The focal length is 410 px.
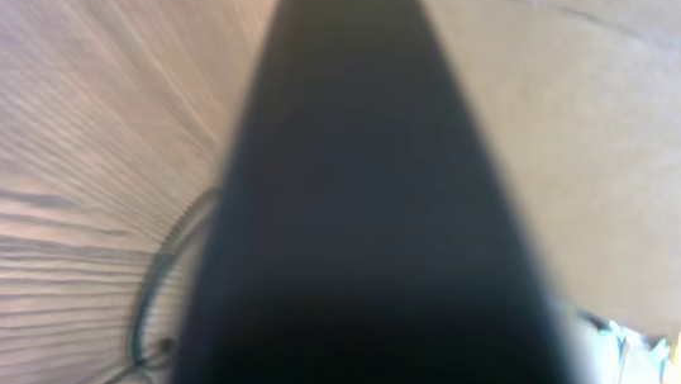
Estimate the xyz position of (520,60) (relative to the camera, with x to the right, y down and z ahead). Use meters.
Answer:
(0.158, -0.115, 0.357)

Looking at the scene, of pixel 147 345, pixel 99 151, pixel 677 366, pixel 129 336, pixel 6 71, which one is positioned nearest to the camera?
pixel 6 71

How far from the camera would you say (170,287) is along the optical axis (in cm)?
38.9

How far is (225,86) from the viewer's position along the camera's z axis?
0.352 metres

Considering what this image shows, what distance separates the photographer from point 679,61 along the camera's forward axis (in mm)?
300

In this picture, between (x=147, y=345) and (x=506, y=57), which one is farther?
(x=147, y=345)

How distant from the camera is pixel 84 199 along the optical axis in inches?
9.60

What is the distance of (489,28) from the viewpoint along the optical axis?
0.340 meters

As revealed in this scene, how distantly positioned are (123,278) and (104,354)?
0.229ft

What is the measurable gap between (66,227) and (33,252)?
0.071 feet

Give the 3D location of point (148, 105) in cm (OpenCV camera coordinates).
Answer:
(-12.4, -5.6, 26.8)

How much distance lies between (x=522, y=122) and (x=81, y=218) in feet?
1.328

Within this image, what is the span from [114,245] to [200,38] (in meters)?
0.157

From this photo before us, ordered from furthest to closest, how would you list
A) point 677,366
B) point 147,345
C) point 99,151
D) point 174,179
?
point 677,366, point 147,345, point 174,179, point 99,151

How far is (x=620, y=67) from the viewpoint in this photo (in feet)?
1.065

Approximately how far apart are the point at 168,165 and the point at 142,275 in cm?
9.6

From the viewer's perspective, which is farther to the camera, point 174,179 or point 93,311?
point 174,179

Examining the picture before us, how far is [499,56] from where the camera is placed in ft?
1.194

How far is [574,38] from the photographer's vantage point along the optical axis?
1.041ft

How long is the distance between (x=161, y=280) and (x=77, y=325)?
9.2cm

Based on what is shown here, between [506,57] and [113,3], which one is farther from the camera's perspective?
[506,57]

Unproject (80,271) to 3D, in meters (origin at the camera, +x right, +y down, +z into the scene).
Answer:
(-0.167, 0.051, 0.263)

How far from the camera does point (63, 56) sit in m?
0.198
